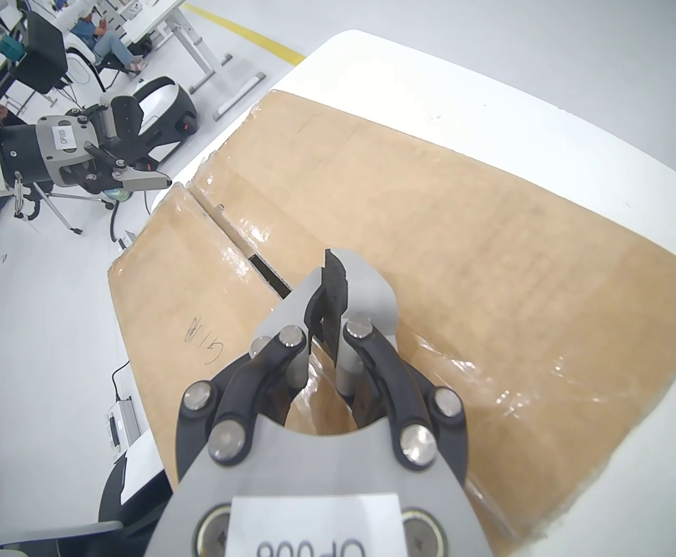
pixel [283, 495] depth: 48 mm
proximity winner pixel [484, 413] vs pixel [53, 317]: pixel [484, 413]
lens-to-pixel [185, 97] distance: 1763 mm
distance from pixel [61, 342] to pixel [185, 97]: 1894 mm
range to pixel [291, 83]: 524 mm
